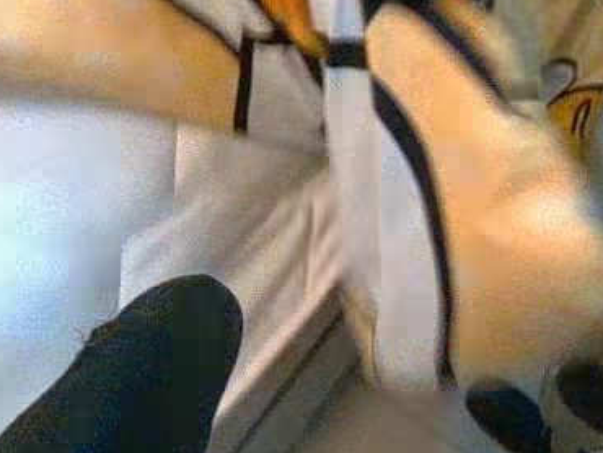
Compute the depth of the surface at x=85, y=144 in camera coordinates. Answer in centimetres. Looks like 28.5 centimeters.
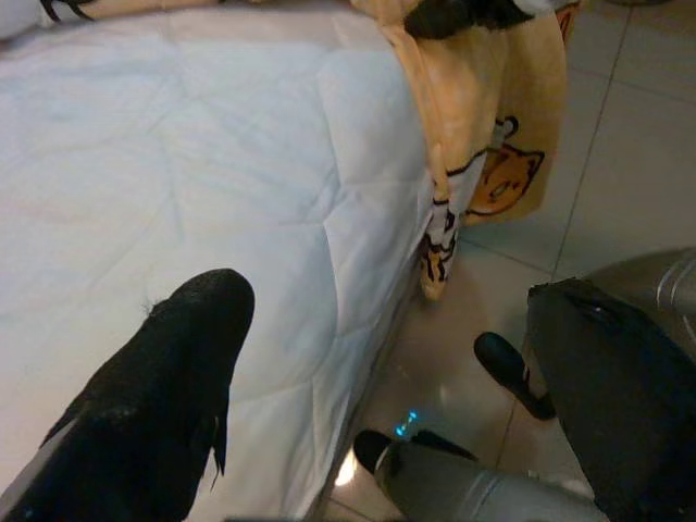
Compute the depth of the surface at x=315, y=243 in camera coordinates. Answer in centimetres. Looks like 31.1 centimeters.
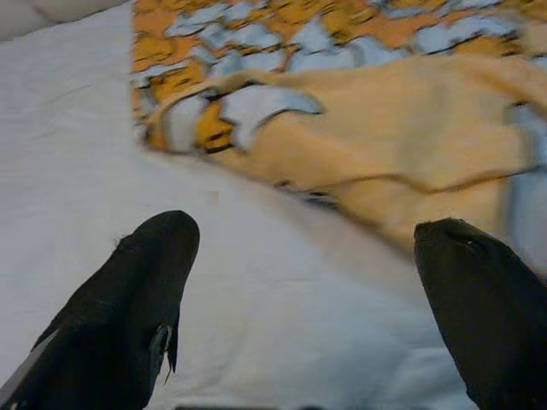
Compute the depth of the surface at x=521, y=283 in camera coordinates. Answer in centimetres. Looks like 6.7 centimeters.
